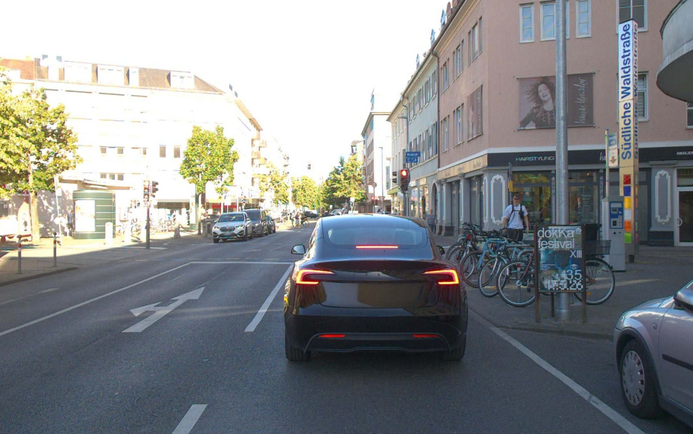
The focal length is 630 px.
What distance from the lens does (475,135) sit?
29773 millimetres

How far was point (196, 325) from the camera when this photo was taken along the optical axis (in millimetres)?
8538

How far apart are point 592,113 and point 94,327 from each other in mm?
22612

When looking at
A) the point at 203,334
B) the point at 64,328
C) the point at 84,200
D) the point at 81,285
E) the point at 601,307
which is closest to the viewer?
the point at 203,334

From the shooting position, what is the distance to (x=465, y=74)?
3192 centimetres

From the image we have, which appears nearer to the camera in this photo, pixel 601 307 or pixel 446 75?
pixel 601 307

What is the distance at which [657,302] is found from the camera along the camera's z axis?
4811 millimetres

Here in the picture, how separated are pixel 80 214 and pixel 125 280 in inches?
927

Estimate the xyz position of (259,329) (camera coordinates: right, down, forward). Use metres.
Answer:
(-1.13, 1.39, 8.21)

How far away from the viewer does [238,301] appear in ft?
35.8

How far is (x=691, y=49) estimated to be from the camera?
9.17 metres

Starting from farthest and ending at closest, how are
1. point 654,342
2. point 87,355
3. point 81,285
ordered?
point 81,285, point 87,355, point 654,342

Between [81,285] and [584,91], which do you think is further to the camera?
[584,91]

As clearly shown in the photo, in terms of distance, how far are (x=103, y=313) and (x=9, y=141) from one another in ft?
48.9

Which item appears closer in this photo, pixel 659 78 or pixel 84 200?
pixel 659 78

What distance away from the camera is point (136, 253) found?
87.5 ft

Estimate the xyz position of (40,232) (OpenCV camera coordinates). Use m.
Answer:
(-16.12, 0.79, 33.54)

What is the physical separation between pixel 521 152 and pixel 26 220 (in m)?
26.2

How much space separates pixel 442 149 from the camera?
39.0m

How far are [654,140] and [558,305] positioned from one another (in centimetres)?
1825

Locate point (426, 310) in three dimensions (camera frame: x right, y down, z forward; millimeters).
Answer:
(715, 801, 5678)

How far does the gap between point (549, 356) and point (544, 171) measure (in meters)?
21.4

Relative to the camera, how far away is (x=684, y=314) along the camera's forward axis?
421cm
